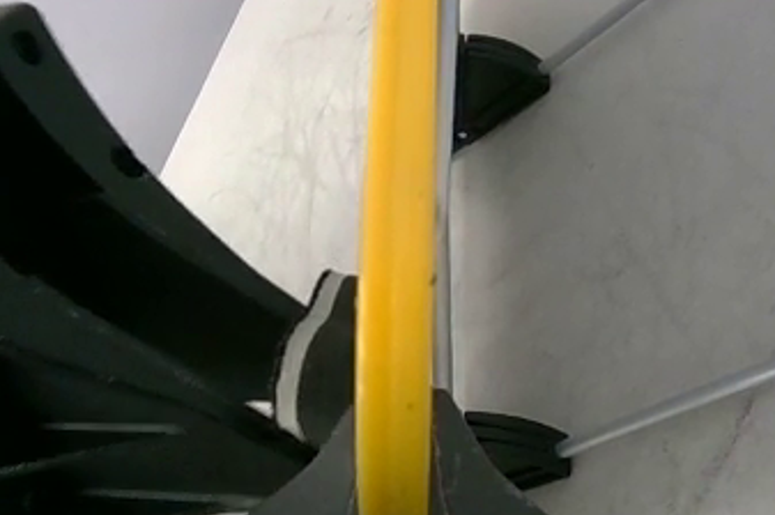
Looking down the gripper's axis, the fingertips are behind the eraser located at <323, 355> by 3.0 cm.
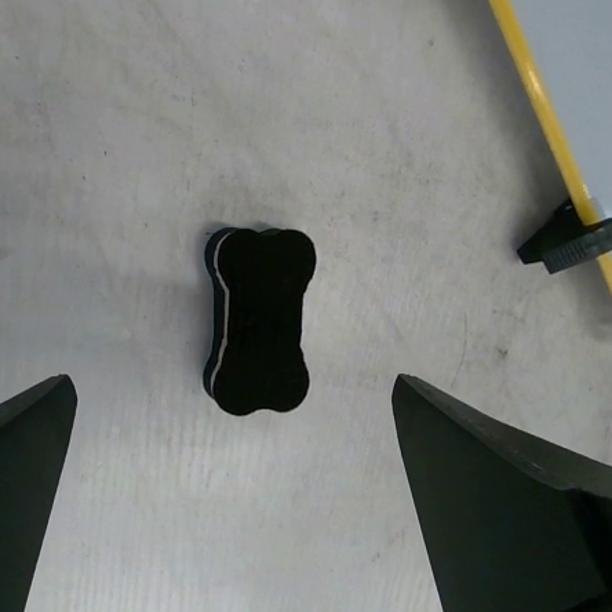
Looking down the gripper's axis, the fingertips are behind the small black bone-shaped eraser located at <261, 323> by 4.7 cm.
